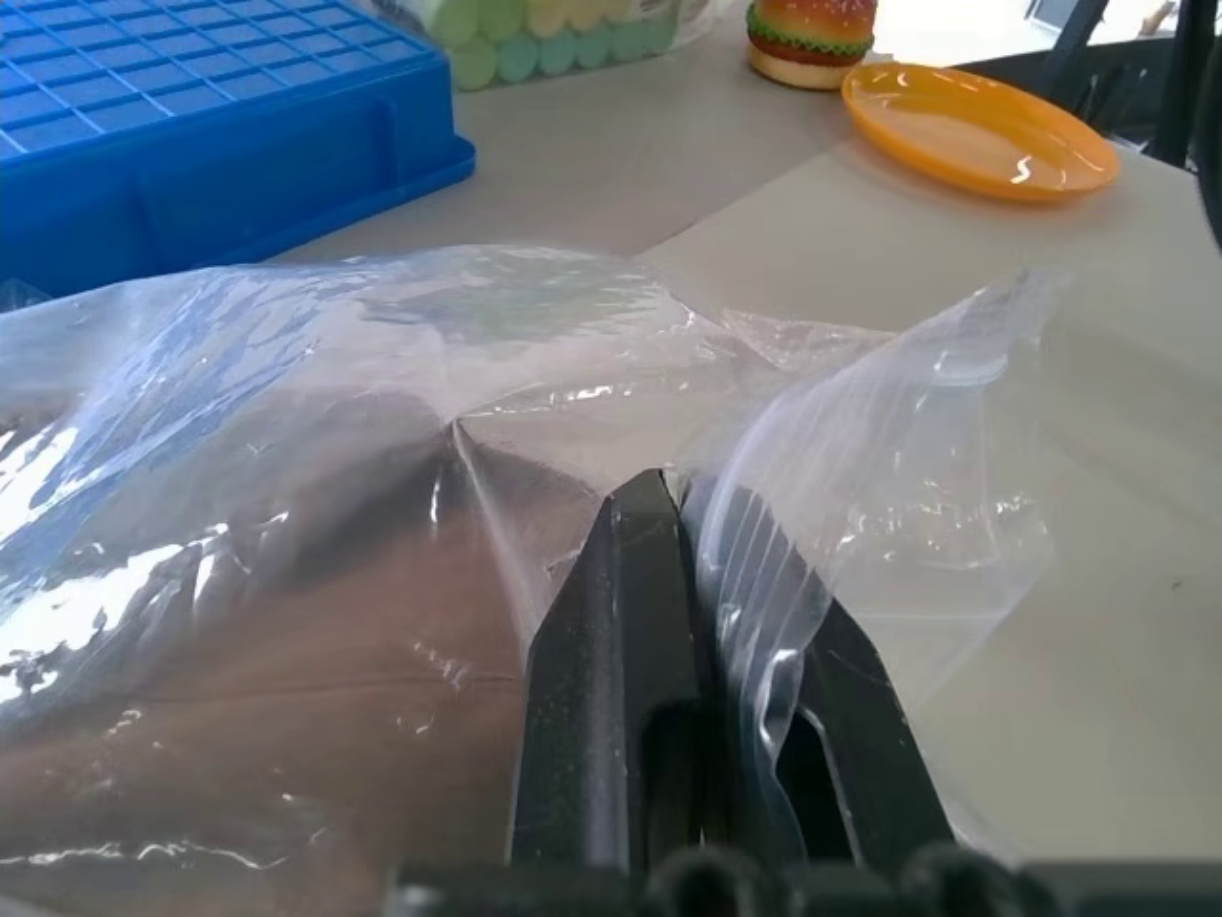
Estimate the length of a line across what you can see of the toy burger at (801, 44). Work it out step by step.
True size ≈ 8.6 cm
Endpoints: (751, 44), (871, 44)
Apparent size = 871 - 751 = 120 px
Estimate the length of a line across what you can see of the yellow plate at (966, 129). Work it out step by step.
True size ≈ 18.3 cm
Endpoints: (842, 88), (1114, 179)
Apparent size = sqrt((1114 - 842)^2 + (179 - 88)^2) = 287 px
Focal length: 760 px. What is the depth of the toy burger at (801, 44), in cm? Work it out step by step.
Distance = focal length * true size / apparent size = 760 * 8.6 / 120 = 54.5 cm
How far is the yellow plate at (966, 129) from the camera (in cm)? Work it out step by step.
Distance = focal length * true size / apparent size = 760 * 18.3 / 287 = 48.5 cm
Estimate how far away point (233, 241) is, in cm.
31.6
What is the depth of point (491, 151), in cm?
42.5
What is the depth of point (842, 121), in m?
0.53
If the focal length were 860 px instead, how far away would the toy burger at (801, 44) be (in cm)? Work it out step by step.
Distance = focal length * true size / apparent size = 860 * 8.6 / 120 = 61.6 cm
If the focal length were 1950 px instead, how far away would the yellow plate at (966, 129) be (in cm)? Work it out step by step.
Distance = focal length * true size / apparent size = 1950 * 18.3 / 287 = 124.3 cm
